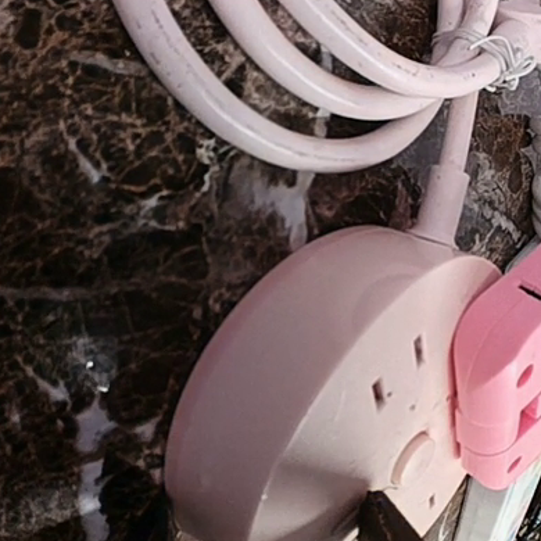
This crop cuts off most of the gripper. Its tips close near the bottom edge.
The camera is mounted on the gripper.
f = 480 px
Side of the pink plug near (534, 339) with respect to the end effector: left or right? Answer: right
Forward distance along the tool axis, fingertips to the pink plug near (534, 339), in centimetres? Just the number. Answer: 0.9
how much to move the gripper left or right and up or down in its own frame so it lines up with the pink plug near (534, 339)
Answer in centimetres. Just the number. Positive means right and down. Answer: 5.3, -3.9
